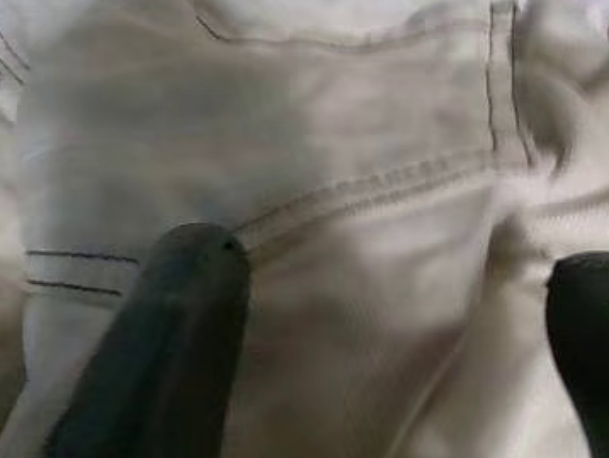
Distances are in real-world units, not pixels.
- point-to-point distance point (586, 179)–point (465, 94): 3.8 cm
- camera-to-point (509, 457) distance: 10.3 cm
- estimated depth of point (390, 208): 13.5 cm
- closest to lens, point (465, 94) or point (472, 334): Point (472, 334)
- depth reading for point (558, 354): 9.5 cm
- point (526, 194) z-depth: 14.3 cm
- point (586, 179) depth value: 14.8 cm
